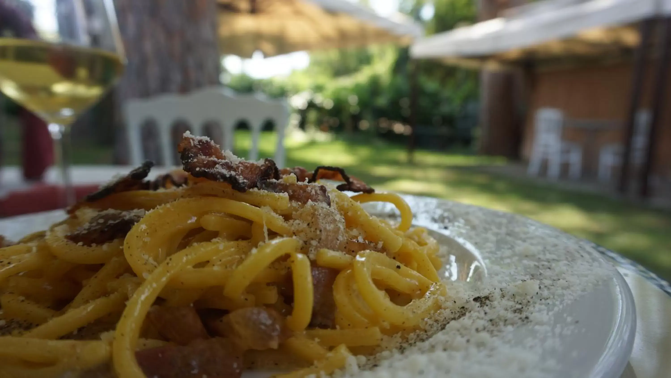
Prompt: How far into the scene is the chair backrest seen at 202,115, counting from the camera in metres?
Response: Approx. 1.45 m.

